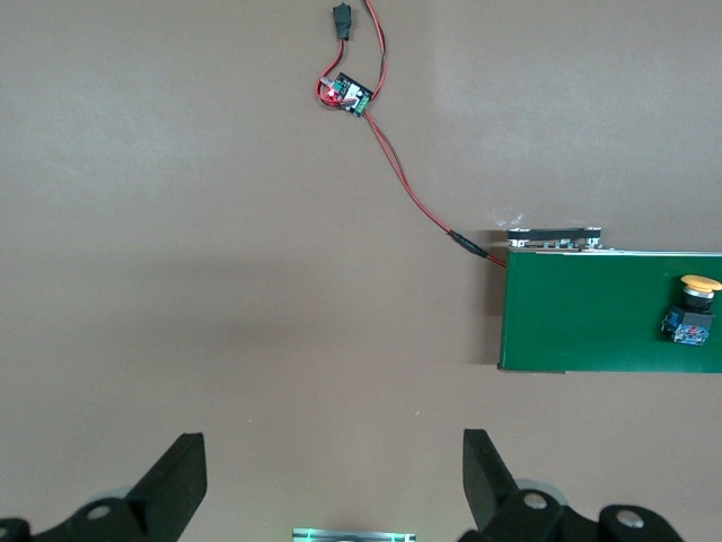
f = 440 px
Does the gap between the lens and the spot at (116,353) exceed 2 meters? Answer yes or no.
no
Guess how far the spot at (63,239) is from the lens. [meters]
about 0.609 meters
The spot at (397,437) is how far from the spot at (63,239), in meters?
about 0.556 meters
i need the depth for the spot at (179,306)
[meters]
about 0.622 meters
